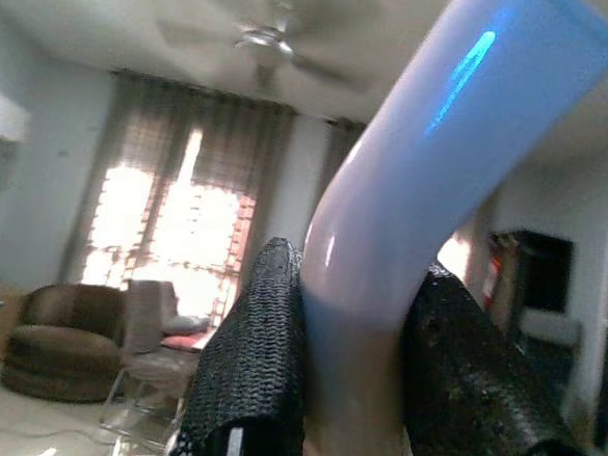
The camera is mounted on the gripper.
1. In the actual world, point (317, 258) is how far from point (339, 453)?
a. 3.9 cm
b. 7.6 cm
a
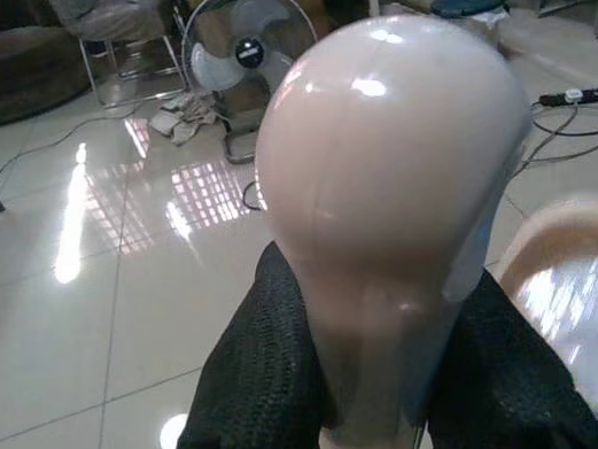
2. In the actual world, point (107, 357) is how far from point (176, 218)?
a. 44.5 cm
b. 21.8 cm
a
